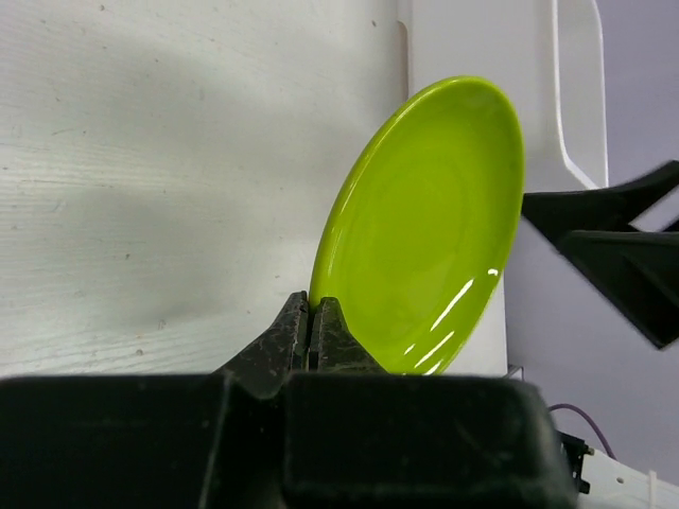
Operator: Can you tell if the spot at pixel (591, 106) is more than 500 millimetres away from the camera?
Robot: Yes.
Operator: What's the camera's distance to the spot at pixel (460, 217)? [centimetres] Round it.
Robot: 22 centimetres.
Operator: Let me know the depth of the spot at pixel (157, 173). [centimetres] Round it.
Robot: 25 centimetres.
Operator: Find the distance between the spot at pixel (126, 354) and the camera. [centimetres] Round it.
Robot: 23 centimetres.
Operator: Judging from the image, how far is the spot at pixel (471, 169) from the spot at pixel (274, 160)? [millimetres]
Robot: 167 millimetres.
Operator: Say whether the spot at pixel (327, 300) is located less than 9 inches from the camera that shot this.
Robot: Yes.
